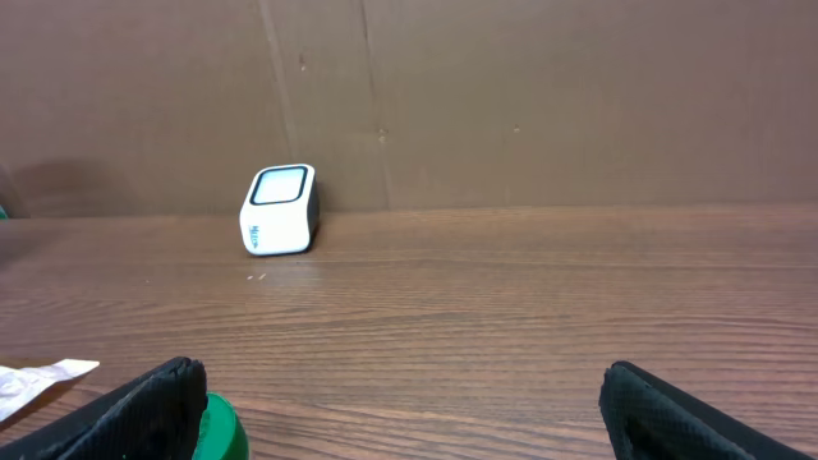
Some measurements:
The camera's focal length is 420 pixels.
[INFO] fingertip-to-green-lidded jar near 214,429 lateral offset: Left: 3.8 in.
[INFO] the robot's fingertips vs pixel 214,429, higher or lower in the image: Higher.
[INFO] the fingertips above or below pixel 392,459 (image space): Above.
